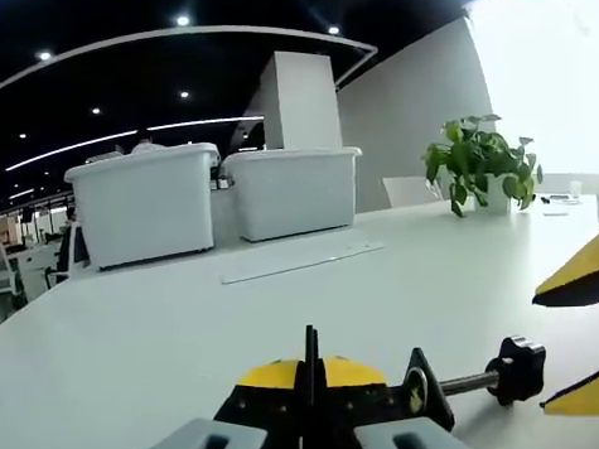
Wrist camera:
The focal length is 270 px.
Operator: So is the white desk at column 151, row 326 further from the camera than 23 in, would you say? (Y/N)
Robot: N
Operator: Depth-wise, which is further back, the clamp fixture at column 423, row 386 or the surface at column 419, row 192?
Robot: surface at column 419, row 192
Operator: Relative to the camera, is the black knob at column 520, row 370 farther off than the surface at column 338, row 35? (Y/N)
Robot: N
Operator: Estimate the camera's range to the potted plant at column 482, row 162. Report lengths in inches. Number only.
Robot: 24
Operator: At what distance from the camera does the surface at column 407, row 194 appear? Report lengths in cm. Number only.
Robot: 138
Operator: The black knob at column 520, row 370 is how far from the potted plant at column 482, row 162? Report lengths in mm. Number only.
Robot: 723
